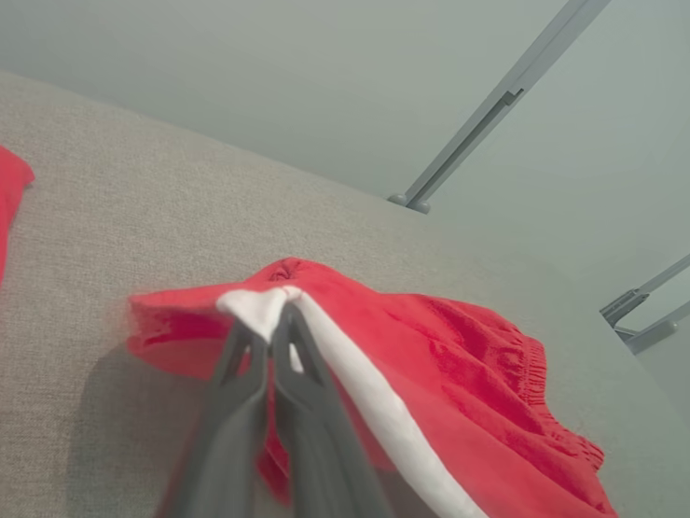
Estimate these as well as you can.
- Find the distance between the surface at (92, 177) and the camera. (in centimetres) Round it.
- around 27 cm
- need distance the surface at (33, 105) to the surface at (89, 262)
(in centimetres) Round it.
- around 14 cm
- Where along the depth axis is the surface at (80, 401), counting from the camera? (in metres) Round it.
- around 0.18 m
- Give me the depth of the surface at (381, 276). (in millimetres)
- around 418 mm
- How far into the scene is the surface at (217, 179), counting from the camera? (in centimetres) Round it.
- around 36 cm
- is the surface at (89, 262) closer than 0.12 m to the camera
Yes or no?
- no
